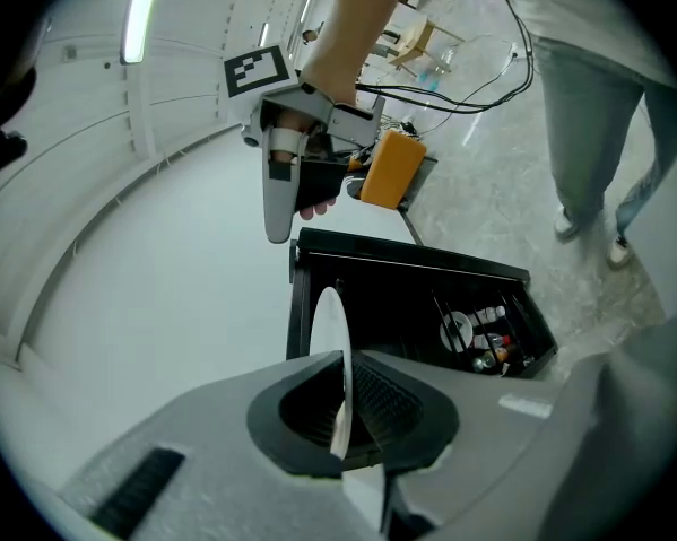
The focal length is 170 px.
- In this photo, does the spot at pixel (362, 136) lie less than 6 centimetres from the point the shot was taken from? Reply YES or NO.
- NO
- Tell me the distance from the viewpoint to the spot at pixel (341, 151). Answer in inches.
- 5.7 inches
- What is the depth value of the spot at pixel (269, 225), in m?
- 0.153 metres
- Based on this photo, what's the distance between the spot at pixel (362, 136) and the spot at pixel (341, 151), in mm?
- 25 millimetres
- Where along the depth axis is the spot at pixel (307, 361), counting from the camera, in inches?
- 3.5 inches
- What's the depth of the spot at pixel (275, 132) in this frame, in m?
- 0.115 metres
